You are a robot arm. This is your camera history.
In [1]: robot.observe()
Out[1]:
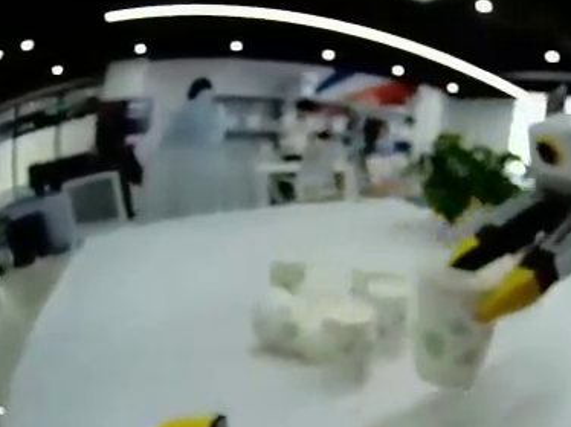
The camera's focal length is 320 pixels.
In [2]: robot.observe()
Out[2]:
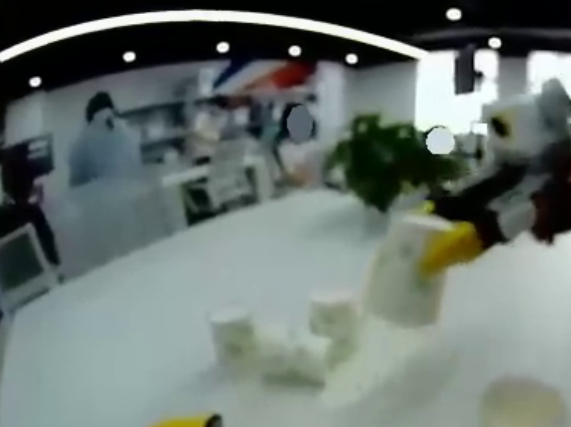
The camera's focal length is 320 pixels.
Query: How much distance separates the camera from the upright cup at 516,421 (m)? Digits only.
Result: 0.14
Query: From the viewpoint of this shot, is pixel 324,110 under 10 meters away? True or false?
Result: true
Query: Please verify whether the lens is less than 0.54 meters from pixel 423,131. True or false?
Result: false
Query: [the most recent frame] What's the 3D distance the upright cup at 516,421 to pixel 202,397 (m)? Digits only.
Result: 0.35
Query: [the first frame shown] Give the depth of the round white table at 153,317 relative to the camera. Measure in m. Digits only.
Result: 0.47
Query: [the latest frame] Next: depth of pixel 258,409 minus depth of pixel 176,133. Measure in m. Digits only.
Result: -4.51
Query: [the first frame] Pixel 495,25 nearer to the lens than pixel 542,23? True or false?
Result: false
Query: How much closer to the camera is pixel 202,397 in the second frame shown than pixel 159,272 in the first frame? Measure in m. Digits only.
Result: 0.30
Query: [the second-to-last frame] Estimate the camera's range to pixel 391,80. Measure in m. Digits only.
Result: 5.60
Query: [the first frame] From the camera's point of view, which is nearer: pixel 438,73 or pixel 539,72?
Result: pixel 539,72
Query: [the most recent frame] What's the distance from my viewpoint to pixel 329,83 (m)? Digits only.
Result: 6.18
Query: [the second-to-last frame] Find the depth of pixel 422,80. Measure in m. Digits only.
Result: 5.58
